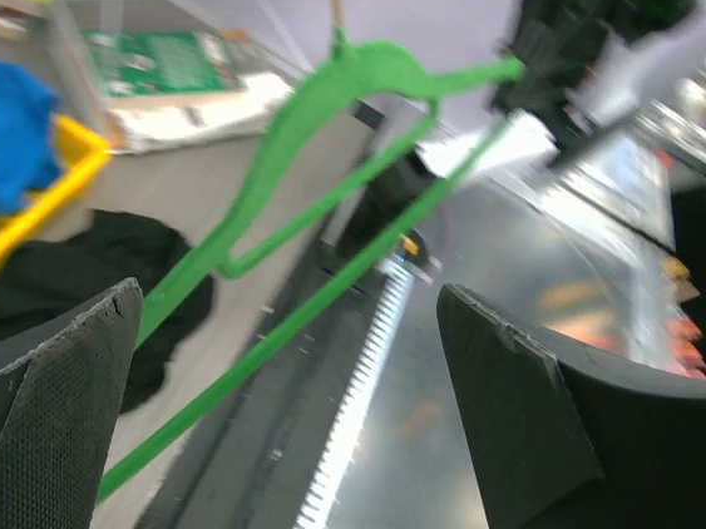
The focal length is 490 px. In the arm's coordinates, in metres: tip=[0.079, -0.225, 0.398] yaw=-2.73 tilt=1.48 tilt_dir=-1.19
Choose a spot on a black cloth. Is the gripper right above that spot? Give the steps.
Black cloth: at (44, 278)
Going straight down, the gripper lands at: (161, 476)
Error right in the image ≈ -0.130 m
Error up in the image ≈ 0.141 m
Image right, in the arm's axes = (cos(yaw), sin(yaw)) = (cos(-2.73), sin(-2.73)) = (-0.916, -0.400)
Image up, in the arm's axes = (-sin(yaw), cos(yaw)) = (0.400, -0.916)
Move = error right × image right + error up × image up = -0.130 × (-0.916, -0.400) + 0.141 × (0.400, -0.916) = (0.175, -0.077) m
Target = tip + move = (0.079, -0.225) + (0.175, -0.077) = (0.254, -0.302) m
Distance to move = √(0.175² + (-0.077)²) = 0.191 m
Lined up (within 0.02 m)? 0.191 ≥ 0.02, so no
